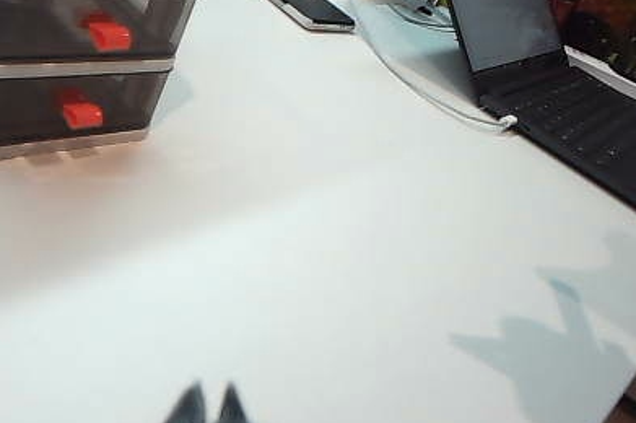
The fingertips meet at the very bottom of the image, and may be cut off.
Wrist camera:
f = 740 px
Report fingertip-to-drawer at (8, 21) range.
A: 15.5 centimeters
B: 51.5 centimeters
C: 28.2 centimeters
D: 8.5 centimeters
C
